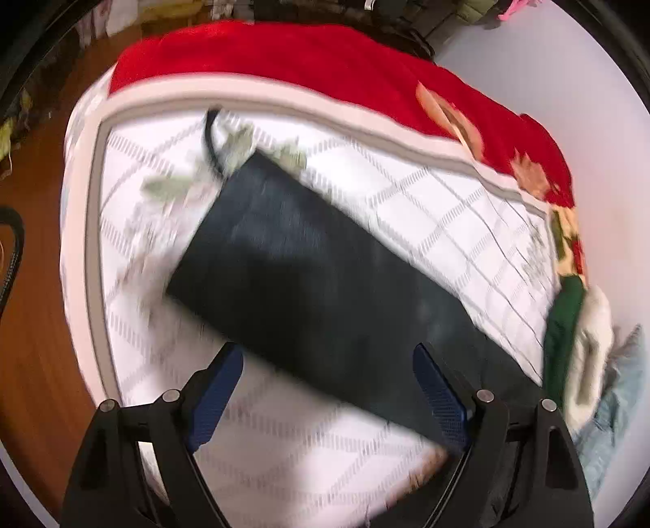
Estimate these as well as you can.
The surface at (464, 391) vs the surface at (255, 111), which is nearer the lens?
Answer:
surface at (464, 391)
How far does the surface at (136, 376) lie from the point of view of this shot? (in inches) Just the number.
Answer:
4.4
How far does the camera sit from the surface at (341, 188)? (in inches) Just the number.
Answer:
7.0
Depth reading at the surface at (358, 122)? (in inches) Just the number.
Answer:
7.6
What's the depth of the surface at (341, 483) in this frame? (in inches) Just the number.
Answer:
5.8
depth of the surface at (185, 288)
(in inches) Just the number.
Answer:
5.2
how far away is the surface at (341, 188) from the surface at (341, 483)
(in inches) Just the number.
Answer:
9.3
